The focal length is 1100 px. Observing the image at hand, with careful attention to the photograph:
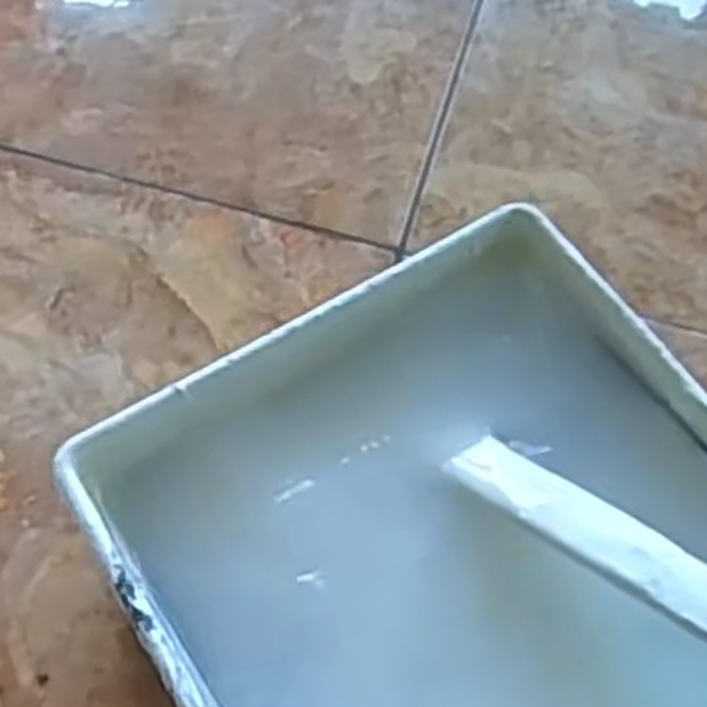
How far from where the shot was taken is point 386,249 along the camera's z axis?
2.138ft

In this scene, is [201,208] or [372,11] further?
[372,11]

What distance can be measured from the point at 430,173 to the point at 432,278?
0.451 ft

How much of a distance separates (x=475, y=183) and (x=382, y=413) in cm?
19.9

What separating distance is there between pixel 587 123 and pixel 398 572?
0.34 m

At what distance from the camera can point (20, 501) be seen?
567 mm

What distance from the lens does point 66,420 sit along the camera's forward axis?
23.17 inches

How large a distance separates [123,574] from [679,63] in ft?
1.67

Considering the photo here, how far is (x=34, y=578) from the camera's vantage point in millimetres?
549

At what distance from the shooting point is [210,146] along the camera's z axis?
682 mm

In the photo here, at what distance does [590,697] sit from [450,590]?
0.08 m

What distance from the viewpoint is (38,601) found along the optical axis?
0.54 m

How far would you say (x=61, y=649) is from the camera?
53.3 centimetres

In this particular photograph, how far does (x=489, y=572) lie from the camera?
1.722ft

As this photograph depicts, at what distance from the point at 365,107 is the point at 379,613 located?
1.111 ft

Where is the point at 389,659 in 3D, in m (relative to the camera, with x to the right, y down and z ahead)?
(0.017, 0.137, 0.509)

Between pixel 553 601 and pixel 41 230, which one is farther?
pixel 41 230

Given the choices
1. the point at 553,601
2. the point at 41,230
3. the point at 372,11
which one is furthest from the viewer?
the point at 372,11

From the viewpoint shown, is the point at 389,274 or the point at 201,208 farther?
the point at 201,208

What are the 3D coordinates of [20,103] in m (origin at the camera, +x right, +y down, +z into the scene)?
(-0.212, -0.160, 0.691)

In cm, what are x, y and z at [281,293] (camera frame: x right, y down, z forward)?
(-4.2, -3.5, 63.4)

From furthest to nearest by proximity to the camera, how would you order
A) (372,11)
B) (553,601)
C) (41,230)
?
(372,11)
(41,230)
(553,601)

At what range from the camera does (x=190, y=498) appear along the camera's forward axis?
0.52 metres
